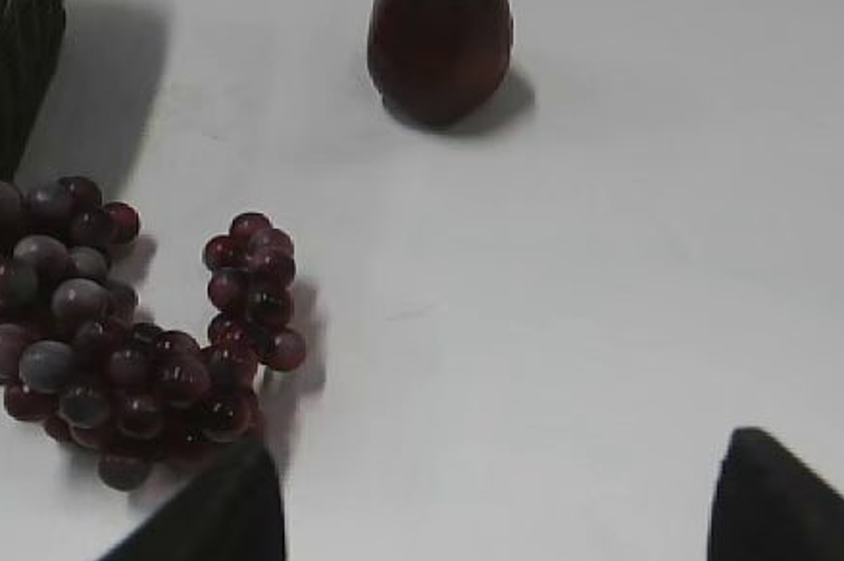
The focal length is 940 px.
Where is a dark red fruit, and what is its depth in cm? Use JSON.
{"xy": [441, 29], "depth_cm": 47.0}
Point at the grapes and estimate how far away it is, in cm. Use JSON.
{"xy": [85, 323], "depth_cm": 36.5}
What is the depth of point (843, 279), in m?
0.438
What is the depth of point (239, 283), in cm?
39.6
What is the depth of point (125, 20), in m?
0.573
